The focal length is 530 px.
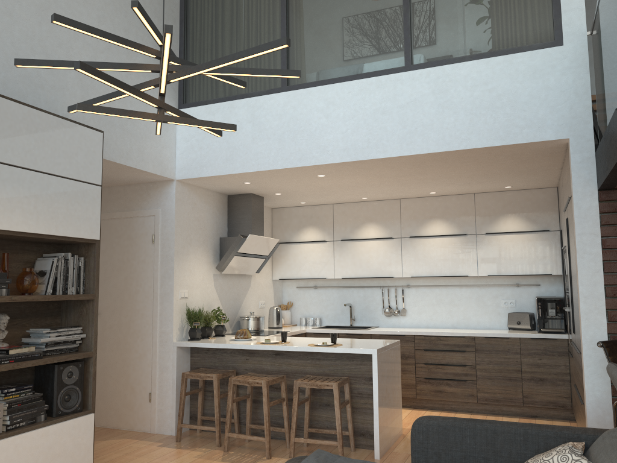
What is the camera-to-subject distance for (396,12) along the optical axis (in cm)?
452

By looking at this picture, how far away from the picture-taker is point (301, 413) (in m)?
4.70

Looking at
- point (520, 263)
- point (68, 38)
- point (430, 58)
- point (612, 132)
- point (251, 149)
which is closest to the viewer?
point (612, 132)

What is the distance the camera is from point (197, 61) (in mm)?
5280

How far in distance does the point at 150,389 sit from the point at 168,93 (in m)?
2.84

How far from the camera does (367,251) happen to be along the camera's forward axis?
6.54 m

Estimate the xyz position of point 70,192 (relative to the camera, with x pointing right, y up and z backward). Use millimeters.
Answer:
(-1587, 263, -3559)

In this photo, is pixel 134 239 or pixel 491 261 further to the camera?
pixel 491 261

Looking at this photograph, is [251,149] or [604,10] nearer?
[604,10]

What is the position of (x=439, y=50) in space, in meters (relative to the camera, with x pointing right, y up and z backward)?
(1.07, 1.47, -4.34)

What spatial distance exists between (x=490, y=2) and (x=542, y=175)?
1.79m

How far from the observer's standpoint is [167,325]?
200 inches

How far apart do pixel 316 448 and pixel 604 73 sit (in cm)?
355

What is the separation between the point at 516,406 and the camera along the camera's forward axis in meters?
5.53

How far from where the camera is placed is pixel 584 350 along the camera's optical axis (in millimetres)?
3705

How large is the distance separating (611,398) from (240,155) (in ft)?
11.5

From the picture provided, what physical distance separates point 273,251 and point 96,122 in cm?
271

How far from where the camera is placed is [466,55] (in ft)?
14.0

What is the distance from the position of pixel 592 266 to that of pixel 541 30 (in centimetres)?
181

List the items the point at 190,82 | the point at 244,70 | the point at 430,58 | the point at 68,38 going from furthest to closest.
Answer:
the point at 190,82 → the point at 430,58 → the point at 68,38 → the point at 244,70

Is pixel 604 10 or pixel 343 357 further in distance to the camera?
pixel 343 357

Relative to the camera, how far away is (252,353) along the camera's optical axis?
4944 millimetres

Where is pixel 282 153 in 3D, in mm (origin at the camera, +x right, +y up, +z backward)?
(-234, 696, -4764)
